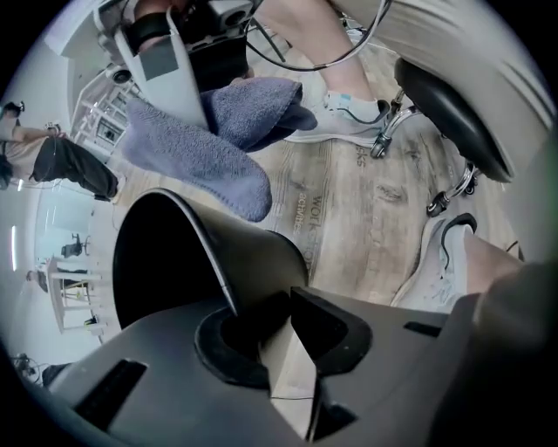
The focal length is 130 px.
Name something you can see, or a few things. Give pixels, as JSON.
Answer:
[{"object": "trash bin", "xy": [166, 263]}]

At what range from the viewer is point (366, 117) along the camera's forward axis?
0.709 feet

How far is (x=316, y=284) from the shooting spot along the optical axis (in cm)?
26.5

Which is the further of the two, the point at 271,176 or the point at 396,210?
the point at 271,176

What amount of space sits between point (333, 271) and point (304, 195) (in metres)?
0.186

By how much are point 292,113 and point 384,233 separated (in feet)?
0.965

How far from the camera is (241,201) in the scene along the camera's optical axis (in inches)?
3.86

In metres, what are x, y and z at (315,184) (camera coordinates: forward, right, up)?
(0.311, 0.086, 0.094)

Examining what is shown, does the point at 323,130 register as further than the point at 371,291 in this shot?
Yes

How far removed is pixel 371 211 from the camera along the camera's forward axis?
0.264 metres

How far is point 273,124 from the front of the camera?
8.1 cm

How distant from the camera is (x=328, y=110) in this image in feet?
0.785

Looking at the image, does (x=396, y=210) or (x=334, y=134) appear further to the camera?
(x=334, y=134)

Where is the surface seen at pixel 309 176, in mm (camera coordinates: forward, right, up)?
(318, 75, 117)

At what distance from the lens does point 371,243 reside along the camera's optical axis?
252 mm

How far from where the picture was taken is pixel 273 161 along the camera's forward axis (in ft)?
1.167

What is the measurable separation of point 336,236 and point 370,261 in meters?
0.092

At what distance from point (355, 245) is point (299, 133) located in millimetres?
326
